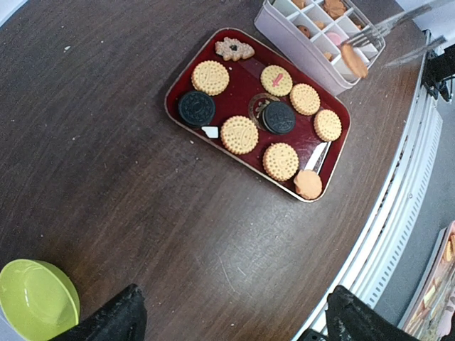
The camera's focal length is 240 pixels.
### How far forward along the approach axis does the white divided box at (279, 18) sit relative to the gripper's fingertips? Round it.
The white divided box at (279, 18) lies ahead of the gripper tips, along the gripper axis, by 0.28m.

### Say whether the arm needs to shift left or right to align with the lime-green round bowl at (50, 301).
The lateral correction needed for the lime-green round bowl is to the left.

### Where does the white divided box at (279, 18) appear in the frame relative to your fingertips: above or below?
In the frame, the white divided box at (279, 18) is above the fingertips.

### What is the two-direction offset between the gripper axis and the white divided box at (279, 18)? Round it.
The in-plane displacement from the gripper axis to the white divided box at (279, 18) amounts to 0.06m right and 0.17m up.

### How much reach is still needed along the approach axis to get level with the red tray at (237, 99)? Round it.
Looking down the gripper's axis, the fingertips are behind the red tray by 0.26m.

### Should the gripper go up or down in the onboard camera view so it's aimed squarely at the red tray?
Per the wrist feed, pointing the jaws at the red tray needs a move up.

